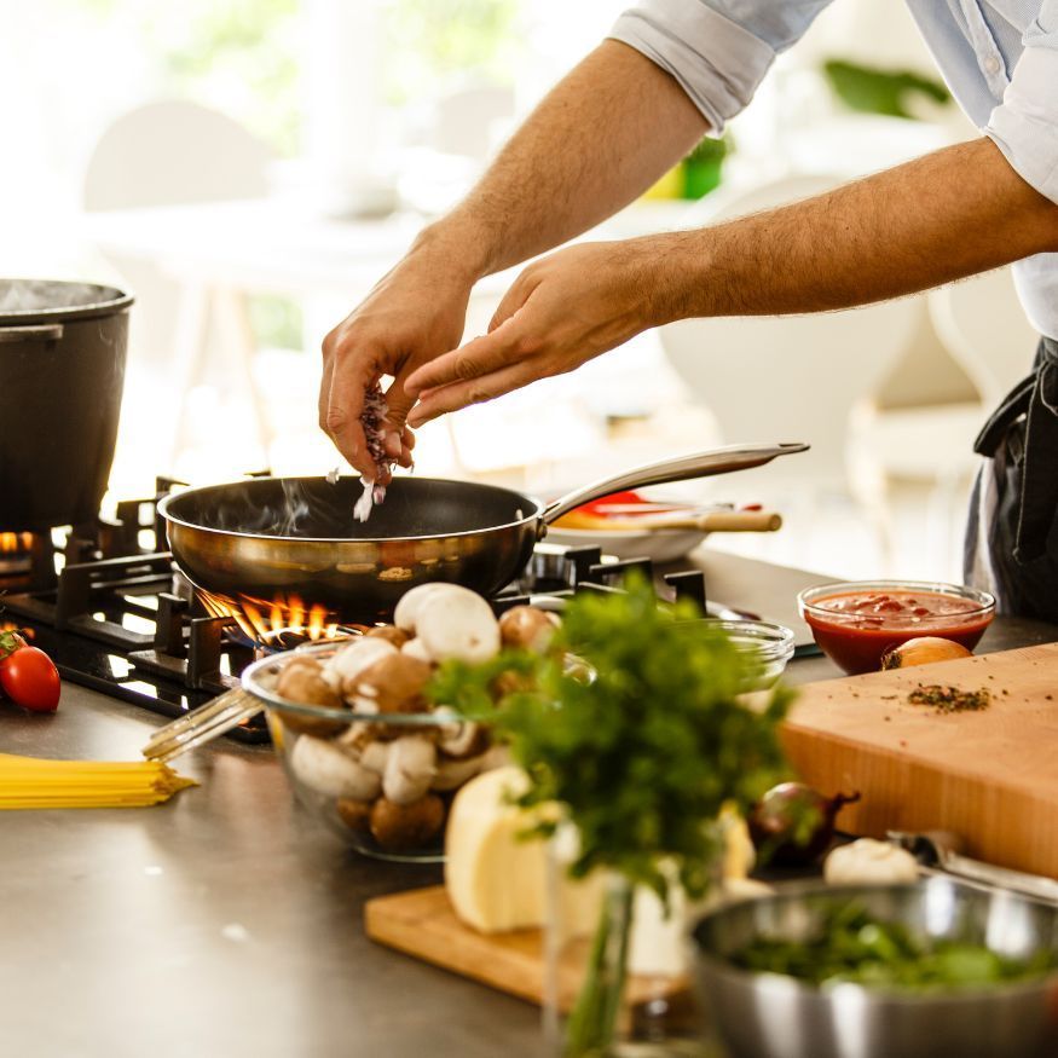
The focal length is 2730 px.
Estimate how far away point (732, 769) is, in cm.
129.7
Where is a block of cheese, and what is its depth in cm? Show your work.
Position in the image: (506, 861)
Endpoints: (463, 786), (566, 935)
Span in the image = sqrt((566 - 463)^2 + (935 - 786)^2) = 181 px
Physical span ≈ 10.0 cm
Depth = focal length * physical span / span in the image = 2730 * 10.0 / 181 = 150.8 cm
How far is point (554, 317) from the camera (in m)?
2.142
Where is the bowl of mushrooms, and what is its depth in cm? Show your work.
Position in the image: (389, 720)
Endpoints: (317, 816), (481, 599)
Span in the image = sqrt((481 - 317)^2 + (816 - 599)^2) = 272 px
Physical span ≈ 16.2 cm
Depth = focal length * physical span / span in the image = 2730 * 16.2 / 272 = 162.6 cm
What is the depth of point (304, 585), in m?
1.980
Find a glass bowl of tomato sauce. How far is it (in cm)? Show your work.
Position in the image: (891, 617)
Endpoints: (807, 622), (993, 610)
Span in the image = sqrt((993 - 807)^2 + (622 - 610)^2) = 186 px
Physical span ≈ 14.5 cm
Depth = focal length * physical span / span in the image = 2730 * 14.5 / 186 = 212.8 cm
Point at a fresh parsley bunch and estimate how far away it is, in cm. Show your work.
Position in the image: (632, 733)
Endpoints: (507, 651), (746, 805)
Span in the image = sqrt((746 - 507)^2 + (805 - 651)^2) = 284 px
Physical span ≈ 13.5 cm
Depth = focal length * physical span / span in the image = 2730 * 13.5 / 284 = 129.8 cm
